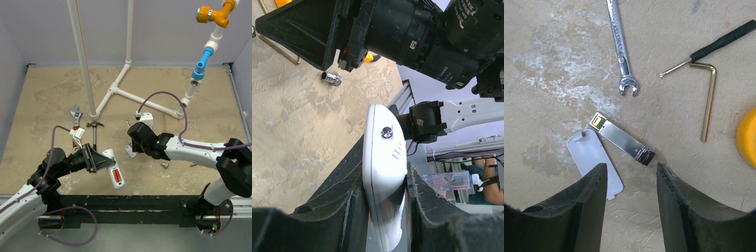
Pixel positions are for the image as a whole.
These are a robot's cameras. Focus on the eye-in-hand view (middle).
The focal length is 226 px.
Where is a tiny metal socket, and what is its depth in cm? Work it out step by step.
Position in the image: (332, 78)
Endpoints: (321, 77), (342, 80)
Apparent size = √((342 − 321)² + (80 − 77)²) = 21 px
Physical size ≈ 3.2 cm
Distance = focal length × physical size / apparent size = 226 × 3.2 / 21 = 34.4 cm
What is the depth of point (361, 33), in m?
0.186
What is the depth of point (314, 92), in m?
0.337
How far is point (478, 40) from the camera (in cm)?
16.2
